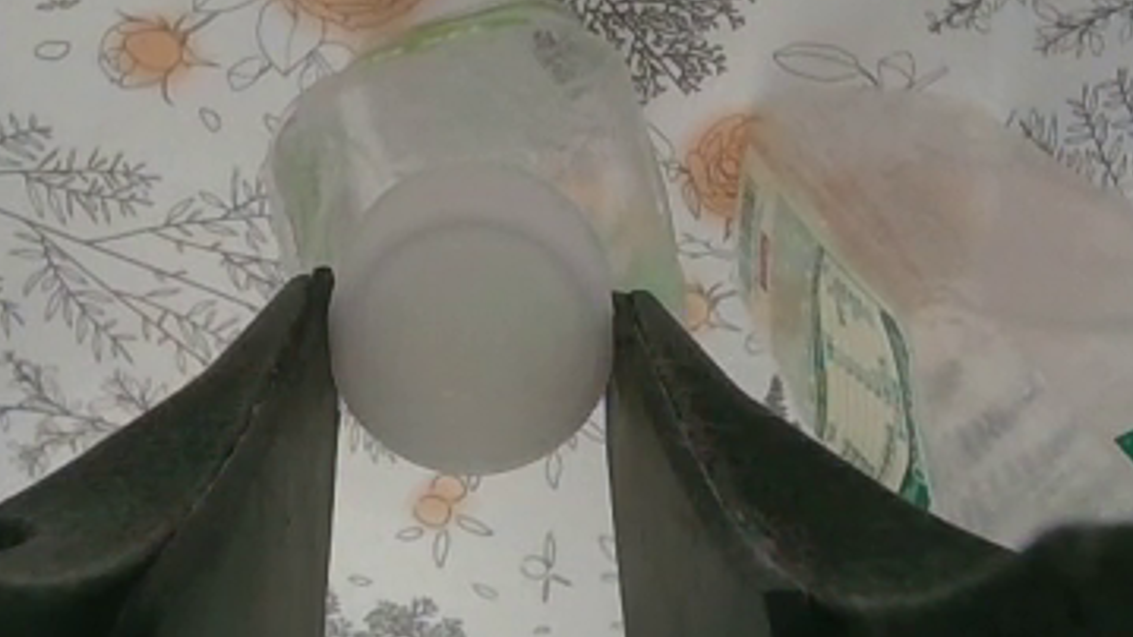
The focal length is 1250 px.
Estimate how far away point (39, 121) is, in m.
0.295
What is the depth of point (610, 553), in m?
0.325
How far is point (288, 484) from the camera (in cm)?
10.6
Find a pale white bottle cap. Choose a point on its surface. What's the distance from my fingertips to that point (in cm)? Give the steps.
Where the fingertips would meet: at (477, 306), depth ≈ 14.9 cm
Pale white bottle cap: at (474, 279), depth ≈ 13.8 cm
Forward = object depth - fingertip depth = 13.8 - 14.9 = -1.1 cm
Right of the fingertips ≈ 0.0 cm
Down from the fingertips ≈ -0.4 cm
Total distance = √(forward² + right² + down²) = √((-1.1)² + 0.0² + (-0.4)²) = 1.2 cm
